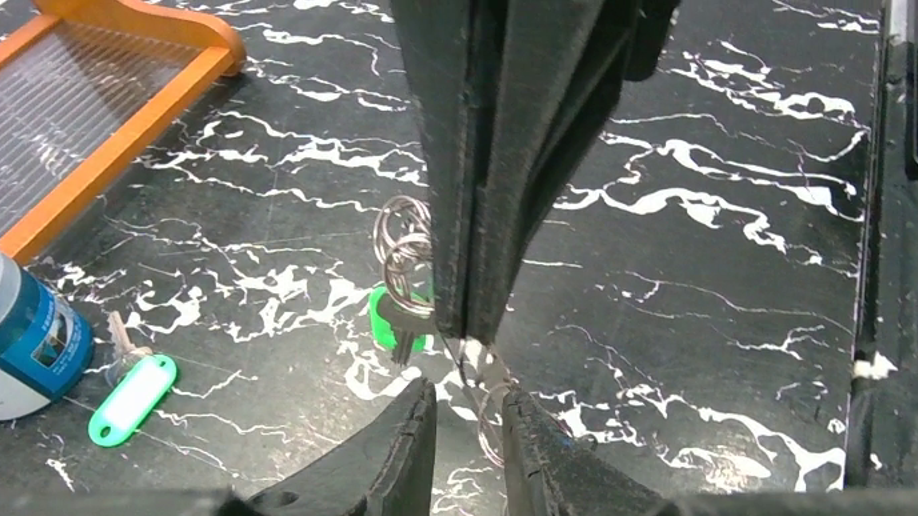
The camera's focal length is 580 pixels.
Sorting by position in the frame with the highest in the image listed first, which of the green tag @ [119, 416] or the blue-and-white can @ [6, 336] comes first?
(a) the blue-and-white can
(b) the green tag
(a) the blue-and-white can
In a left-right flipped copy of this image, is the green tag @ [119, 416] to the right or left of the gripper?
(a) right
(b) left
(a) right
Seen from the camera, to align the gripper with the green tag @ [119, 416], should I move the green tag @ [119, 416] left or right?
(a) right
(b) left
(a) right
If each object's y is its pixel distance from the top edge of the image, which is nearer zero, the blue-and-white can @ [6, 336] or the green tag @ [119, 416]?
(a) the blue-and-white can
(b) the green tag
(a) the blue-and-white can
